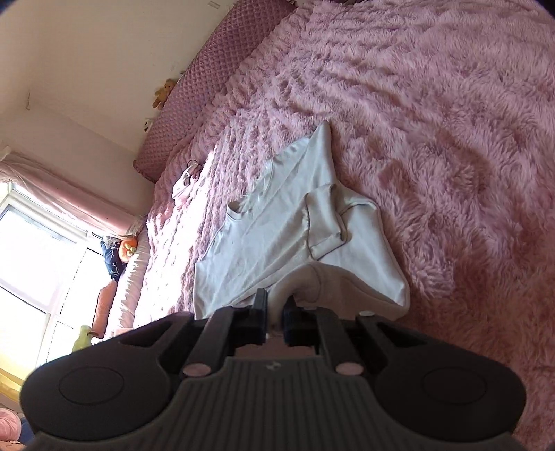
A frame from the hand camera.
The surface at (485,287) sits 0.158 metres from the camera.
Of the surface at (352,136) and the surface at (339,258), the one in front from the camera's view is the surface at (339,258).
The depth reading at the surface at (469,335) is 0.154 metres.
